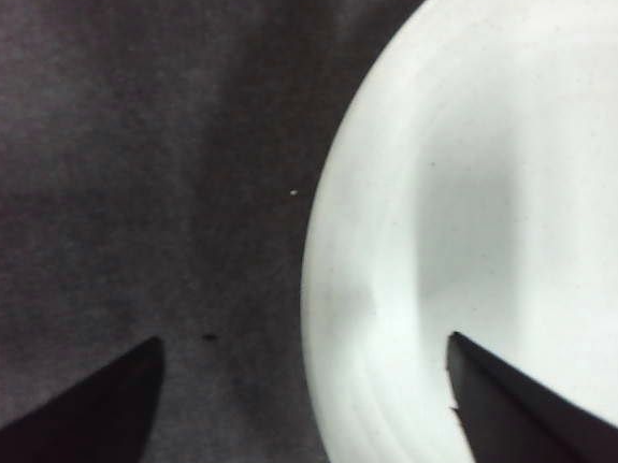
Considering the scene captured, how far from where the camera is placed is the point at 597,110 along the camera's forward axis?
150 mm

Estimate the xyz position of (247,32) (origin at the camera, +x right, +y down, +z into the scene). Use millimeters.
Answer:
(-17, -55, 136)

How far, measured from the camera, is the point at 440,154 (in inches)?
5.45

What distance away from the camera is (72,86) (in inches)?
5.12

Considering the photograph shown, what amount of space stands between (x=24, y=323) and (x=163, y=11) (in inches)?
3.63

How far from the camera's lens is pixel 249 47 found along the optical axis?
137 mm

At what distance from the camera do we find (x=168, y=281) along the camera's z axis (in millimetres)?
136

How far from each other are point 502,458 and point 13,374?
0.401 feet

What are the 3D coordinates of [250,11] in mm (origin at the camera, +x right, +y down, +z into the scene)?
(-16, -61, 136)

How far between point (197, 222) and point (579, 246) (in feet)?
0.383

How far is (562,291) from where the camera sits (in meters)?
0.153

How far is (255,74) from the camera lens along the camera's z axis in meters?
0.137

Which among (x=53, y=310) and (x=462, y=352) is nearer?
(x=462, y=352)

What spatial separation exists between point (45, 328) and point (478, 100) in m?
0.134

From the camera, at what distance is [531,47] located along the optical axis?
0.448 ft

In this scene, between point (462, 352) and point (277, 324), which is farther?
point (277, 324)

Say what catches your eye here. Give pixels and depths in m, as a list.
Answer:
- white plate [514,189]: 0.148 m
